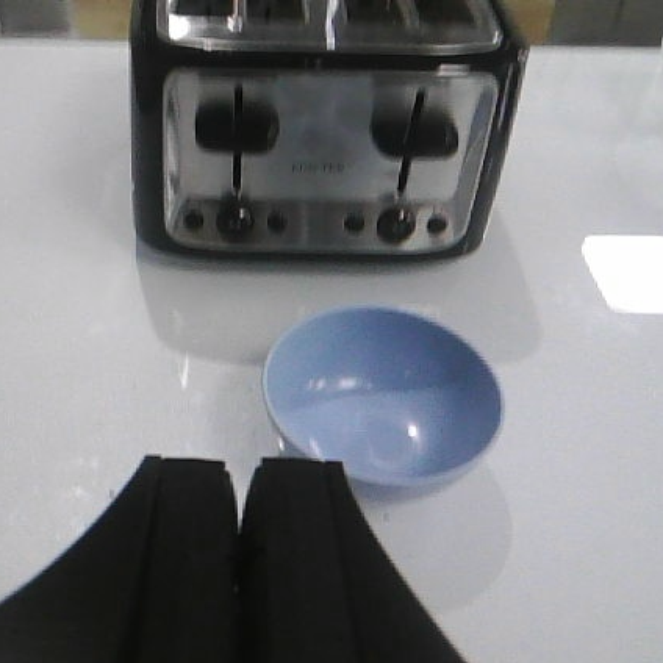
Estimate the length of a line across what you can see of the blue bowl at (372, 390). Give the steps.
True span ≈ 12.8 cm
Edges: (277, 342), (485, 446)
Span in the image = √((485 − 277)² + (446 − 342)²) = 233 px
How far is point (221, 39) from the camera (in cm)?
47.7
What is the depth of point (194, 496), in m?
0.10
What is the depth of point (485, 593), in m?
0.41
